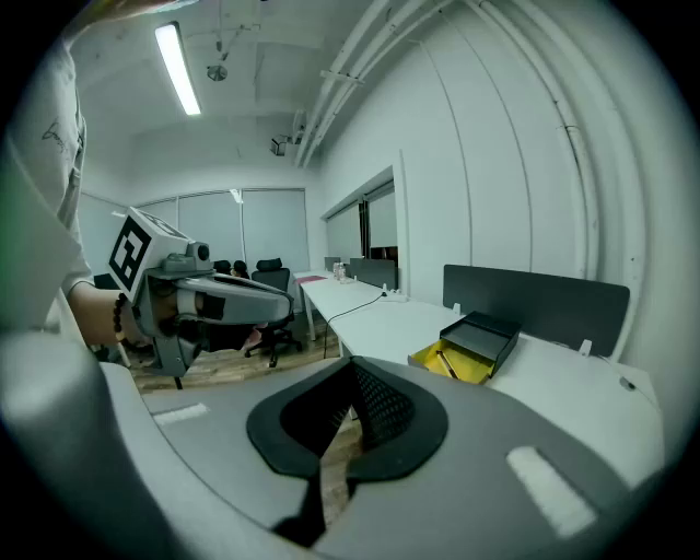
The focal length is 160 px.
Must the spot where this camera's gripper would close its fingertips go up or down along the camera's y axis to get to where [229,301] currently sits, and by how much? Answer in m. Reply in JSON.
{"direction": "up", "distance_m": 0.032}

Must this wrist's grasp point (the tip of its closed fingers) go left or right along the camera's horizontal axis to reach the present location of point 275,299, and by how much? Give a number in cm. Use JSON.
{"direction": "left", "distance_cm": 6.3}

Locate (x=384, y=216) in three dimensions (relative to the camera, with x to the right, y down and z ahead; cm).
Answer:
(34.1, -63.8, 165.6)

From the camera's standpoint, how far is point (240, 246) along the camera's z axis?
253.3cm

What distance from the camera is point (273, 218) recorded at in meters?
2.74

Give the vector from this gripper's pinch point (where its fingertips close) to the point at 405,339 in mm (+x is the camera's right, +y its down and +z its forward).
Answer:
(213, 190, 494)

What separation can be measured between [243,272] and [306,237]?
1321 millimetres

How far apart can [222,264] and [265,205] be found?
126.4 cm

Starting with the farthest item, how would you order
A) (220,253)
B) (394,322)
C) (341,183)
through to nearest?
(220,253), (341,183), (394,322)

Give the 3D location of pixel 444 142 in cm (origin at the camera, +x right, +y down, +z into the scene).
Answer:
(55.0, -79.7, 74.5)

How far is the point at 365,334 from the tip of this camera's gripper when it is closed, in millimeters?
601

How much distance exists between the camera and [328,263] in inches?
113.78

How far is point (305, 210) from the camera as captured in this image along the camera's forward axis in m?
2.96

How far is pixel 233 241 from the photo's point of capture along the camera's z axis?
8.109 ft

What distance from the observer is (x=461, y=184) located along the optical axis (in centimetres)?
73.4

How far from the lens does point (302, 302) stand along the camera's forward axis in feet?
9.48

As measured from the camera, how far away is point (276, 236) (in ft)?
9.19

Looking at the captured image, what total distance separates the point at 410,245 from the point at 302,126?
2.52 m

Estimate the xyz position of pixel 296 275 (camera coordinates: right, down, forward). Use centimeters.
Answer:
(-92.7, -3.0, 271.0)

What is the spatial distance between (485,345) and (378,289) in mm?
1020

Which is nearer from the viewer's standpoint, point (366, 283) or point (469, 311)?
point (469, 311)

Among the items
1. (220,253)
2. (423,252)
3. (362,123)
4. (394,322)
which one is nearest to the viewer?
(394,322)

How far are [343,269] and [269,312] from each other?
5.236 feet

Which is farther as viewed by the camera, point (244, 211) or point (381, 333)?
point (244, 211)

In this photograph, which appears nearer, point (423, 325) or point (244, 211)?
point (423, 325)

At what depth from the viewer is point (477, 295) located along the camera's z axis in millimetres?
652

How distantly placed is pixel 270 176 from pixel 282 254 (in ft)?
4.84
